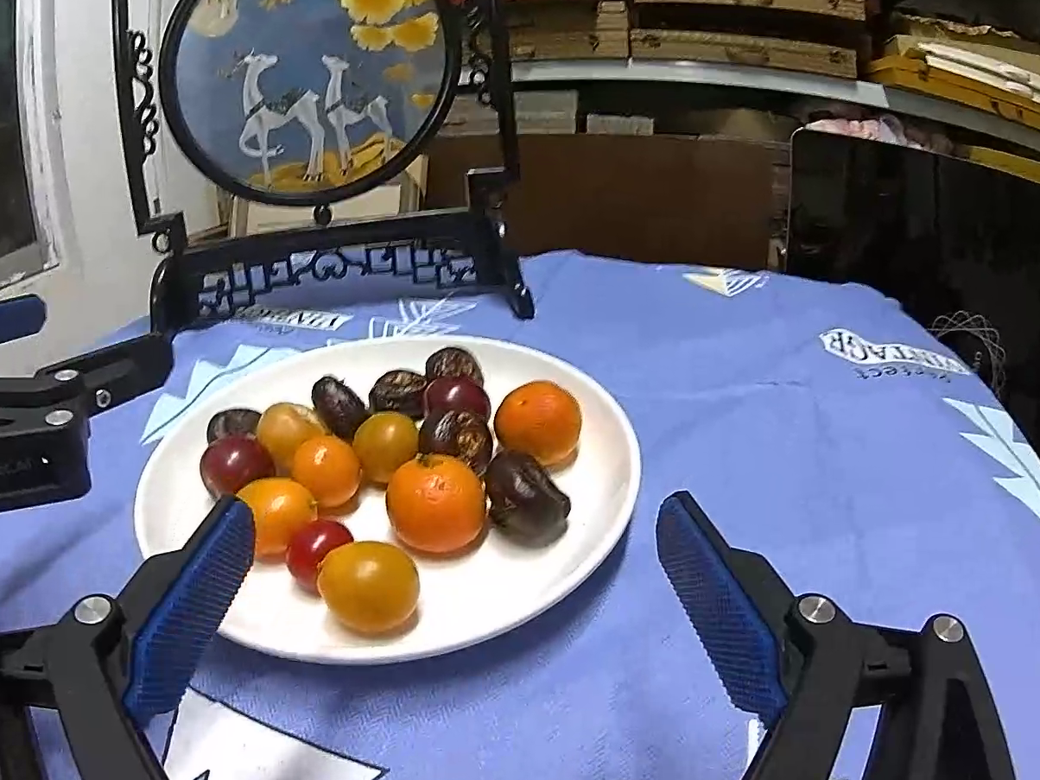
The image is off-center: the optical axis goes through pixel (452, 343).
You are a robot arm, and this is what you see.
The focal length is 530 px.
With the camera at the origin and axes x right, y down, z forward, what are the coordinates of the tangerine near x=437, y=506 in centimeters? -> (-0.8, 6.3, 21.1)
